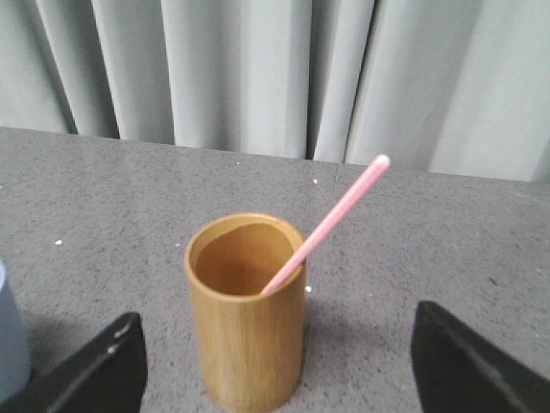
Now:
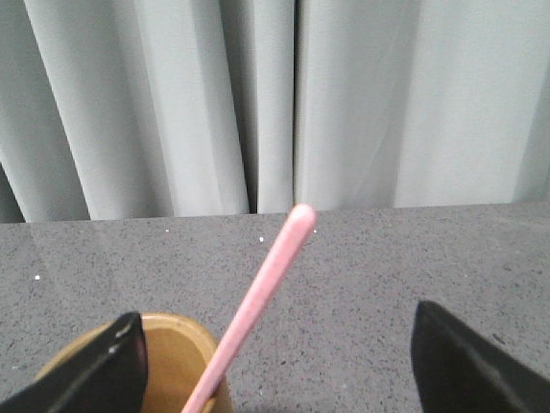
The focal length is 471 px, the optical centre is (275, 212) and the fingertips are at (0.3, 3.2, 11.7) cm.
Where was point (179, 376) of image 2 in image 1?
[268, 257]
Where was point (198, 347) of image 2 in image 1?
[289, 239]
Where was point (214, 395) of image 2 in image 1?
[303, 263]
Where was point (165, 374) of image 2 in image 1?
[258, 254]
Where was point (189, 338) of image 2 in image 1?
[283, 232]
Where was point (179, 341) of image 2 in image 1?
[274, 234]
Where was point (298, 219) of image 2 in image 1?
[381, 162]
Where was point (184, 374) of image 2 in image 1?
[272, 256]
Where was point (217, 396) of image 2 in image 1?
[304, 265]
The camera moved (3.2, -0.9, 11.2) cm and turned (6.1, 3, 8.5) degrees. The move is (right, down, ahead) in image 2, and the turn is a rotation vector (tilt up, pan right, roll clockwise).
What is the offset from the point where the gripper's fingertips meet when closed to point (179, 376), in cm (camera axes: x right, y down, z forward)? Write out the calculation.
Match in image 1: (268, 257)
Lens distortion: small
Corrected for the turn = (268, 257) rotated by (-6.1, -3, -8.5) degrees = (254, 311)
Disparity in x = 254 − 179 = 75 px
Pixels from centre = 254 − 275 = -21 px
Depth = (focal length × move right − pixels from centre × move ahead) / disparity = (471 × 3.2 − (-21) × 11.2) / 75 = (1507.2 − (-235.2)) / 75 = 1742.4 / 75 = 23.2 cm
Right of the camera = (x − centre x) × depth / focal length = (179 − 275) × 23.2 / 471 = -4.7 cm
Down from the camera = (y − centre y) × depth / focal length = (376 − 212) × 23.2 / 471 = 8.1 cm
From the fingertips = (right, down, depth) − fingertips = (-4.7, 8.1, 23.2) − (0.3, 3.2, 11.7) = (-5.0, 4.9, 11.5) cm
Between the fingers? no
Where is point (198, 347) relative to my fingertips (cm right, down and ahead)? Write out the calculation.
Match in image 1: (289, 239)
Lens distortion: small
Corrected for the turn = (289, 239) rotated by (-6.1, -3, -8.5) degrees = (272, 289)
Disparity in x = 272 − 198 = 74 px
Pixels from centre = 272 − 275 = -3 px
Depth = (focal length × move right − pixels from centre × move ahead) / disparity = (471 × 3.2 − (-3) × 11.2) / 74 = (1507.2 − (-33.6)) / 74 = 1540.8 / 74 = 20.8 cm
Right of the camera = (x − centre x) × depth / focal length = (198 − 275) × 20.8 / 471 = -3.4 cm
Down from the camera = (y − centre y) × depth / focal length = (347 − 212) × 20.8 / 471 = 6.0 cm
From the fingertips = (right, down, depth) − fingertips = (-3.4, 6.0, 20.8) − (0.3, 3.2, 11.7) = (-3.7, 2.8, 9.1) cm
Between the fingers? no
